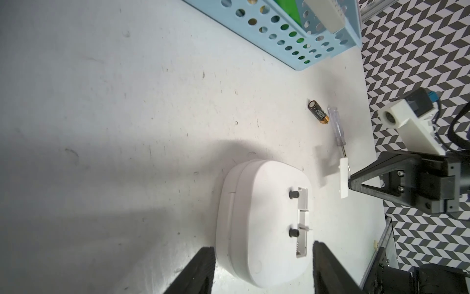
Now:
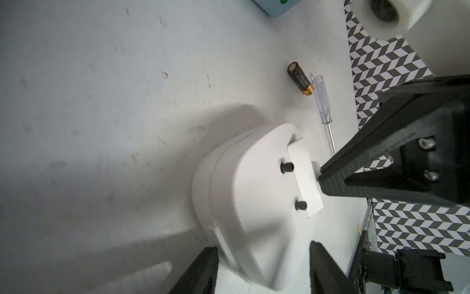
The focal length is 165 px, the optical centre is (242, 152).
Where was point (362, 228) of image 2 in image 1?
[379, 244]
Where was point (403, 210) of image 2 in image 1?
[425, 231]
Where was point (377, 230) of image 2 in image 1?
[398, 250]
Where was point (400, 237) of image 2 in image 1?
[423, 260]
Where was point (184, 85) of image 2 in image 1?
[245, 127]
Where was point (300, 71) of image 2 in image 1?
[318, 107]
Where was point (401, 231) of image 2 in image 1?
[424, 253]
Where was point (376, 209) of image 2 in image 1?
[396, 228]
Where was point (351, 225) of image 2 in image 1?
[367, 239]
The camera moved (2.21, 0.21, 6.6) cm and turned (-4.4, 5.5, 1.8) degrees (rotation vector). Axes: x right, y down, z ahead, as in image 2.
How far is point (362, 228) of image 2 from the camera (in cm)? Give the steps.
Same point in image 1: (379, 244)
Lens distortion: small, but non-square pixels can throw off triangulation
Depth by eye ~ 43.5 cm
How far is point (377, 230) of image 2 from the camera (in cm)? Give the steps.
Same point in image 1: (398, 250)
Lens distortion: small, but non-square pixels can throw off triangulation
Depth by eye ~ 57.1 cm
